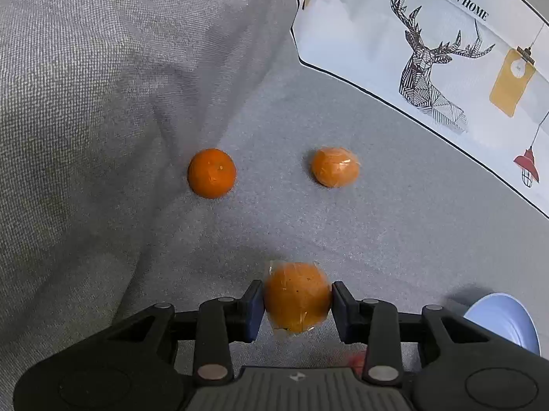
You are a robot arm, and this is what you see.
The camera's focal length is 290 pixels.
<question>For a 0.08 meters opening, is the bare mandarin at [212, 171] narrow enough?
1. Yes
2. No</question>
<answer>1.</answer>
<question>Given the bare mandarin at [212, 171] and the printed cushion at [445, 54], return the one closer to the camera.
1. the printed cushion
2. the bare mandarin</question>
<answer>2.</answer>
